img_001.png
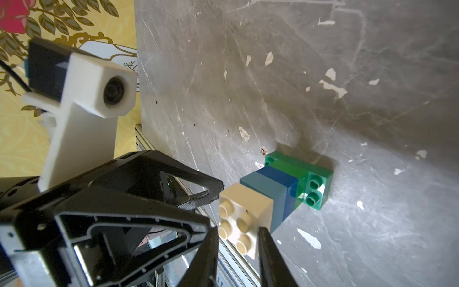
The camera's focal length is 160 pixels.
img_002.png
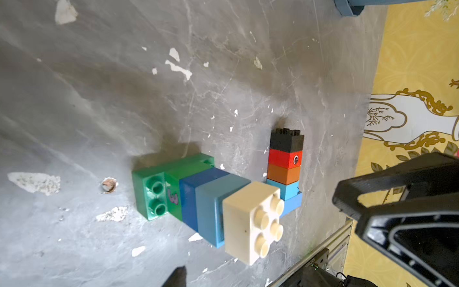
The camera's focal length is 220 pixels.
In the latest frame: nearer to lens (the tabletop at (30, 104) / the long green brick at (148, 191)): The tabletop
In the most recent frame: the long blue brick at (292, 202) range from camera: 28.3 centimetres
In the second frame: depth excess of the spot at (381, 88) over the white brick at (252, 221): 51.4 centimetres
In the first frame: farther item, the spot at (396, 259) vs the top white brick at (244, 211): The spot at (396, 259)
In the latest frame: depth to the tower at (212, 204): 12.4 centimetres
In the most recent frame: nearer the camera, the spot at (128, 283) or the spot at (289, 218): The spot at (128, 283)
